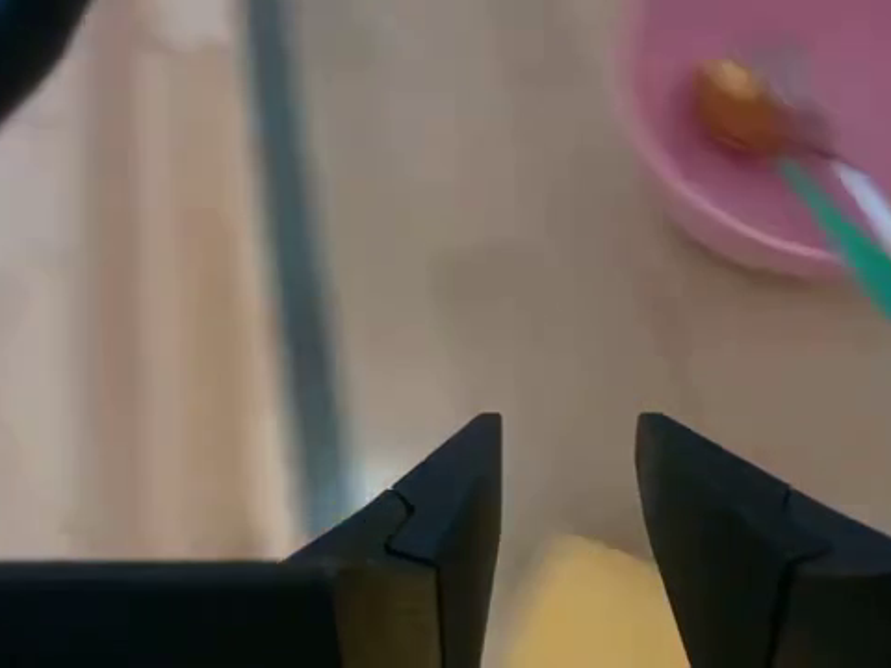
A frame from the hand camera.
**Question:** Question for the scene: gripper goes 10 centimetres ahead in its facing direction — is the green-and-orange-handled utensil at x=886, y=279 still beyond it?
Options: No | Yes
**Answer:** No

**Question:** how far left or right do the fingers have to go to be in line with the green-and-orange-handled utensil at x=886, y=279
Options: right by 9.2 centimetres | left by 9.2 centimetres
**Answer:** right by 9.2 centimetres

